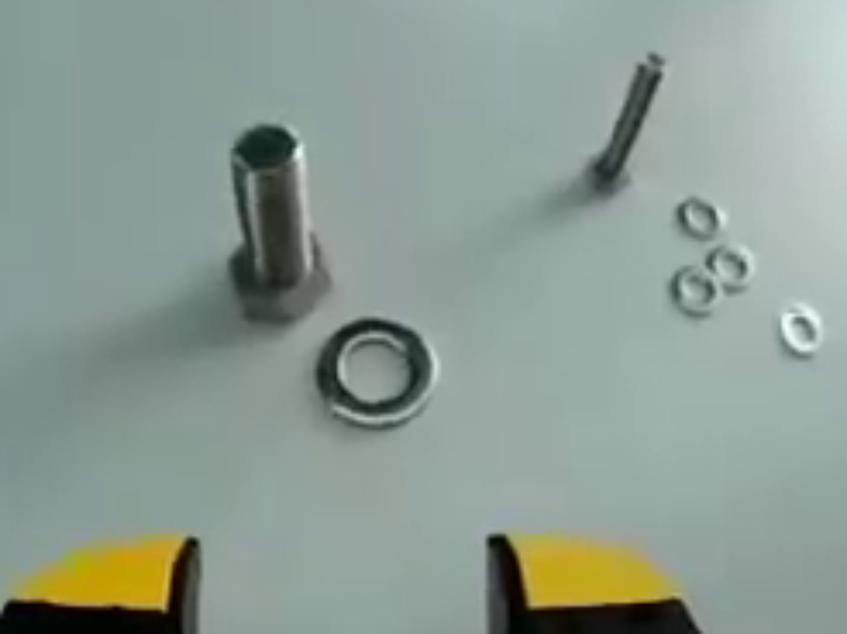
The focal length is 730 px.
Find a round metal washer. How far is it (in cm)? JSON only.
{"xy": [370, 332], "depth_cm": 22.6}
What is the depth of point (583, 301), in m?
0.233
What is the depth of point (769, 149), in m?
0.276
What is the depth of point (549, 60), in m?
0.304
